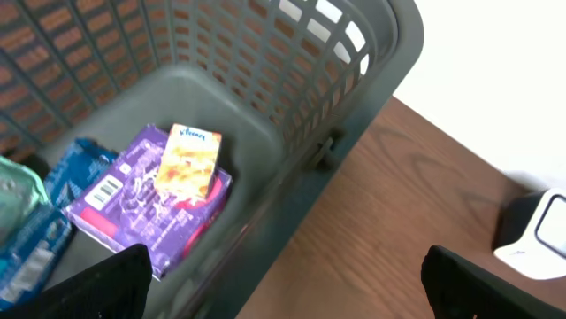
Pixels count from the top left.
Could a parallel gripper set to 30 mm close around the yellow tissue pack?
no

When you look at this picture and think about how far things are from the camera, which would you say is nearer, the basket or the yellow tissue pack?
the basket

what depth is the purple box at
288 mm

